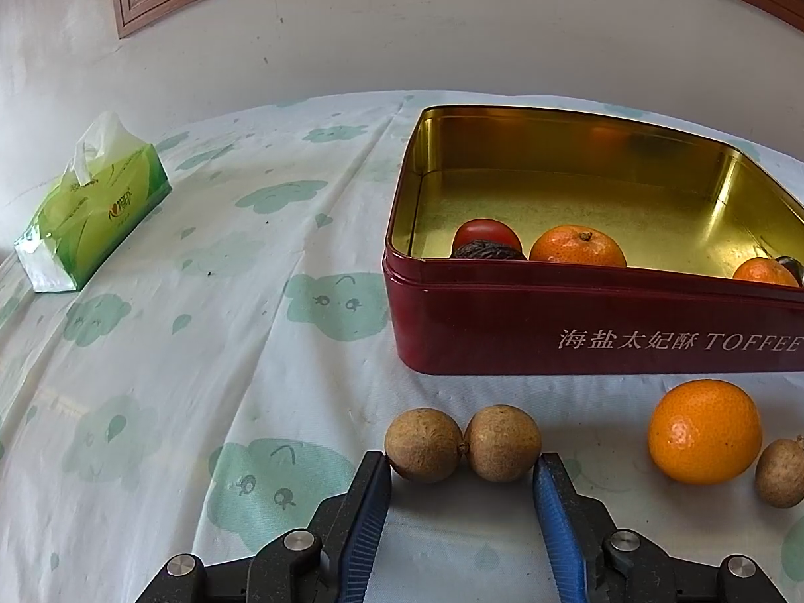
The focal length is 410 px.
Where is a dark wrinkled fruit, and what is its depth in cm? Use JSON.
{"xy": [477, 248], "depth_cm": 14.3}
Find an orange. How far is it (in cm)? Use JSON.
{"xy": [706, 436], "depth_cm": 10.7}
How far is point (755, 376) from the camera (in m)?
0.154
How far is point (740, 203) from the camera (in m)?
0.238
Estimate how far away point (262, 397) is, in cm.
14.5
